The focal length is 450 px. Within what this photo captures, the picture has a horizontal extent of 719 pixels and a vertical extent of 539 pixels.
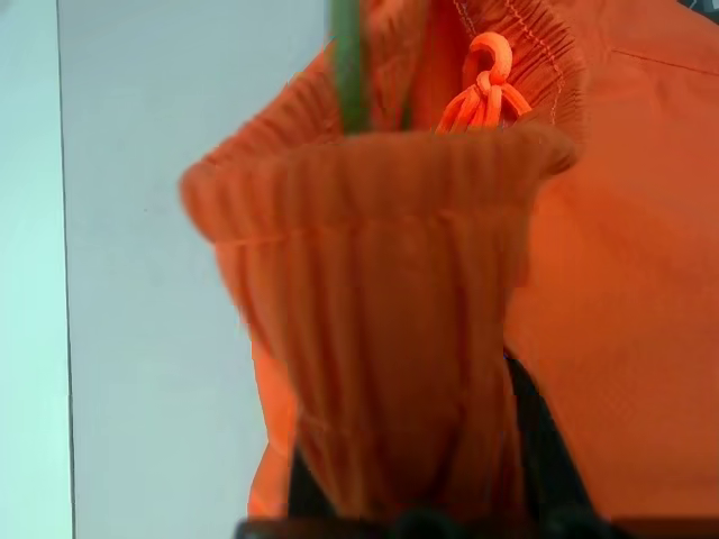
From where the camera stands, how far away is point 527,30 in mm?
114

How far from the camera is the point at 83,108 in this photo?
1.204 ft

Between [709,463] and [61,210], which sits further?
[61,210]

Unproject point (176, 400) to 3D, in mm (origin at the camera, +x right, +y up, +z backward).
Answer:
(-96, -70, -233)

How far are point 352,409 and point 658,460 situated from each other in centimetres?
12.4

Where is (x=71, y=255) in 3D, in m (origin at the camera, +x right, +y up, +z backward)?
(-0.198, 0.009, -0.303)

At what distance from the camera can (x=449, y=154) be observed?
0.234 feet

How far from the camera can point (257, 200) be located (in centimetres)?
6.7

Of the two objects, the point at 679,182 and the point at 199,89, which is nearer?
the point at 679,182

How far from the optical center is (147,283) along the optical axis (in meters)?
0.272

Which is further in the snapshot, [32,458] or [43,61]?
[43,61]

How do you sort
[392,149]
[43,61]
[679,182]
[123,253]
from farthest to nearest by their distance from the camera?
[43,61] → [123,253] → [679,182] → [392,149]

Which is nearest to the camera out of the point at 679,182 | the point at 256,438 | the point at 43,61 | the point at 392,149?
the point at 392,149

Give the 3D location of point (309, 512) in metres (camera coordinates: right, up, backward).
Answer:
(-0.007, -0.037, -0.065)

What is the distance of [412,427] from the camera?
6.9 centimetres

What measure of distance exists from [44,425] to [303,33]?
0.305 m

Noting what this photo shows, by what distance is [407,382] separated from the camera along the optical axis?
0.071 meters

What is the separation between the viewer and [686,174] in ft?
0.553

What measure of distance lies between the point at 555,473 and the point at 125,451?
234 mm

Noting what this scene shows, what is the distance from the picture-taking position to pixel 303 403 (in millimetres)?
72

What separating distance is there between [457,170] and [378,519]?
0.181 feet

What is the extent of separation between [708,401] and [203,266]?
24.4 cm

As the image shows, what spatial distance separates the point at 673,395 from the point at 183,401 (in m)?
0.217
